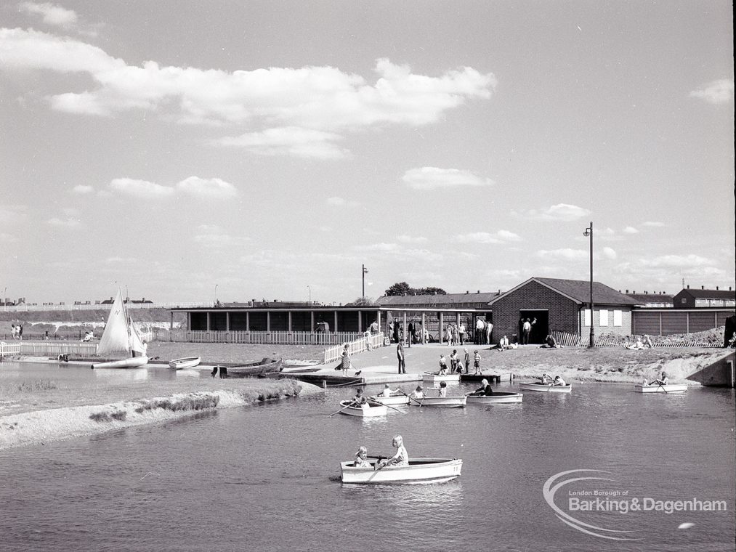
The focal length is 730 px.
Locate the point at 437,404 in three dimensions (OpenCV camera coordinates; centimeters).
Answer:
(338, 632, 3557)

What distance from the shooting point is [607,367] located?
153 feet

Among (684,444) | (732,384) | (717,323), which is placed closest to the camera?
(684,444)

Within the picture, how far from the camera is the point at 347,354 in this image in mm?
47871

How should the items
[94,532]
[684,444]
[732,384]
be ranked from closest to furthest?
[94,532], [684,444], [732,384]

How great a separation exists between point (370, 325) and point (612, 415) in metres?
30.4

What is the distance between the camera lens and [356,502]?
1930cm

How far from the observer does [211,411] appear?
112 ft

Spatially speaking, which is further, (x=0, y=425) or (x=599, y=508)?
(x=0, y=425)

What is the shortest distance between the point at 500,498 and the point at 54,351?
60458 millimetres

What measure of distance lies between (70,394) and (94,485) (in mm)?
15630

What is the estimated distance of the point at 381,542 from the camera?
53.2 ft

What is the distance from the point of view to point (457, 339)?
5814 cm

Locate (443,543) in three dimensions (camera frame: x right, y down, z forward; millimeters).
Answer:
(1685, 5972, 16191)

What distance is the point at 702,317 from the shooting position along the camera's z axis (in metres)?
55.2

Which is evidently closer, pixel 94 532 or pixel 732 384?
pixel 94 532

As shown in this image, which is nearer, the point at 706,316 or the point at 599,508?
the point at 599,508

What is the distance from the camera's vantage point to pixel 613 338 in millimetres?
52920

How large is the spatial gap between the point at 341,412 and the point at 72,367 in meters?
36.2

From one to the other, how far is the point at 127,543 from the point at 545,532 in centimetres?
954

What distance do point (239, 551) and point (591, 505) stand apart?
930 centimetres

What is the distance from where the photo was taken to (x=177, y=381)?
143 ft

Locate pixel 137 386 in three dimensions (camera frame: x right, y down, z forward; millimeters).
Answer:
(-12681, 6066, 39936)
